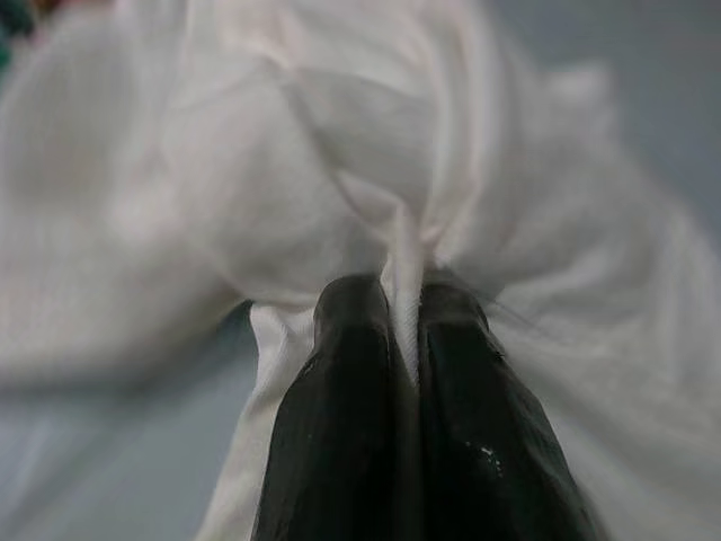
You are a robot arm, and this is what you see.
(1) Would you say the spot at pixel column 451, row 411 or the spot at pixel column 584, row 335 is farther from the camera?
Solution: the spot at pixel column 584, row 335
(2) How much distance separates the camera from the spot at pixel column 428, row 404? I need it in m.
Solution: approximately 0.065 m
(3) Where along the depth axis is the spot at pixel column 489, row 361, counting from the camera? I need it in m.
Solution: approximately 0.066 m
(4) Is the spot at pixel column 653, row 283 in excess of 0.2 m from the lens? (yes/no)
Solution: no
